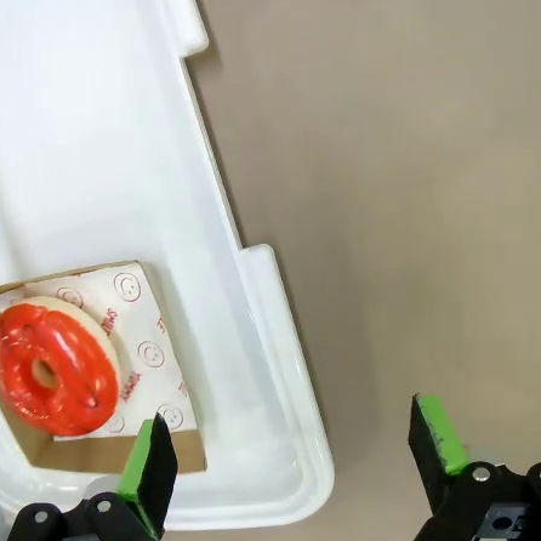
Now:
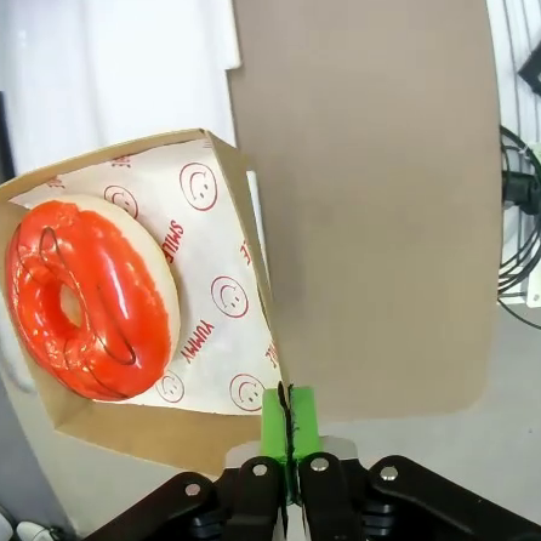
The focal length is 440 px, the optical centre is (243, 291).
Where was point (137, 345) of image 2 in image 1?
moved
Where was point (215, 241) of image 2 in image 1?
moved
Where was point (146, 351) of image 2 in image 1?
moved
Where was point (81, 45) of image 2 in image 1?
out of view
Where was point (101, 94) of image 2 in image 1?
[17, 114]
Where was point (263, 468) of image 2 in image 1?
on the gripper
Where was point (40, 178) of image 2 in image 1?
moved
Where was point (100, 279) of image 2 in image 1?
moved
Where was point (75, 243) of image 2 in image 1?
moved
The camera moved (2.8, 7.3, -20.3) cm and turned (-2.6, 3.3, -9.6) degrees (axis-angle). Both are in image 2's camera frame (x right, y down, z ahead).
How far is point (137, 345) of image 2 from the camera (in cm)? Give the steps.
Match in image 1: it moved, so can't triangulate
Estimated depth ≈ 16.2 cm
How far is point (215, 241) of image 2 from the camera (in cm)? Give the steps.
Match in image 1: it moved, so can't triangulate
Estimated depth ≈ 16.0 cm
